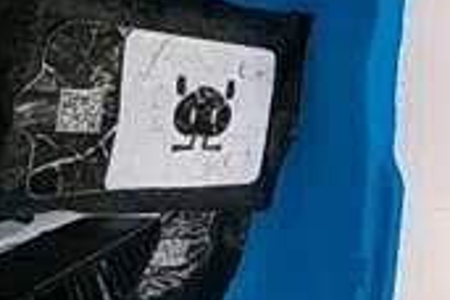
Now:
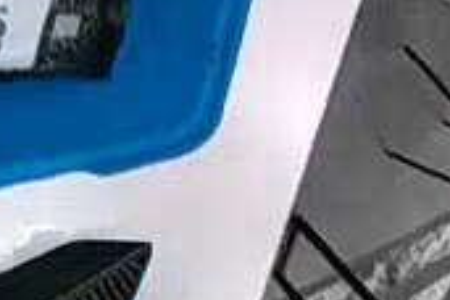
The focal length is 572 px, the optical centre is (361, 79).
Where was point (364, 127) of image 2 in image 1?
out of view
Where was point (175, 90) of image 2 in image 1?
out of view
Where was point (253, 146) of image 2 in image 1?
out of view
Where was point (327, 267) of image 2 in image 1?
out of view
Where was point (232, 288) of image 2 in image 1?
out of view
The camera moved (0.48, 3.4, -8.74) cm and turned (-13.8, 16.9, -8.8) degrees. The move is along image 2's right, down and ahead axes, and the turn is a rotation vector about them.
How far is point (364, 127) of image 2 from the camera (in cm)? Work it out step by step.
Same point in image 1: out of view, so can't triangulate
Estimated depth ≈ 222.0 cm
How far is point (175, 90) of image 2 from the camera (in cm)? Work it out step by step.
Same point in image 1: out of view, so can't triangulate
Estimated depth ≈ 36.6 cm
